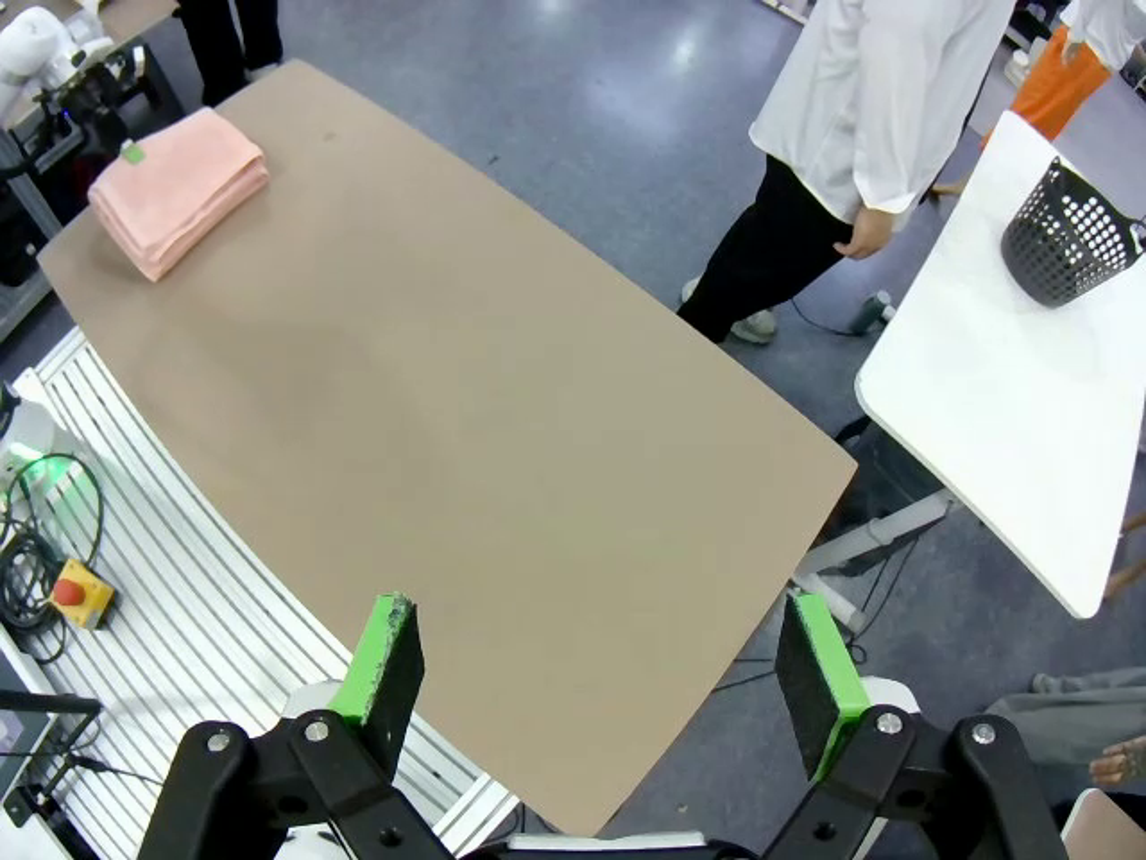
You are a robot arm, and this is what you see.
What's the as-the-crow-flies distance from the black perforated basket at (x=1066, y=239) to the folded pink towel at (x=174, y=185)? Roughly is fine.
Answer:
Roughly 58 inches
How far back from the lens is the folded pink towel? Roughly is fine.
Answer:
Roughly 31 inches
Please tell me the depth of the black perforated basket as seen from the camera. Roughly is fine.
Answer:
Roughly 35 inches
